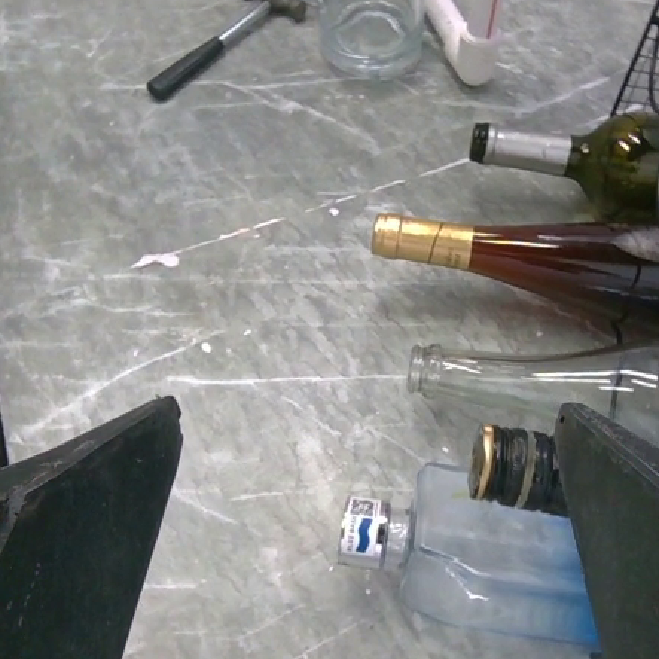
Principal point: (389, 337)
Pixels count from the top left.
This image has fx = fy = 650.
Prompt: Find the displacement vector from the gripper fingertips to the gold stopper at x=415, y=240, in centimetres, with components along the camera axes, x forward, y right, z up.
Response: [25.6, 2.2, 8.0]

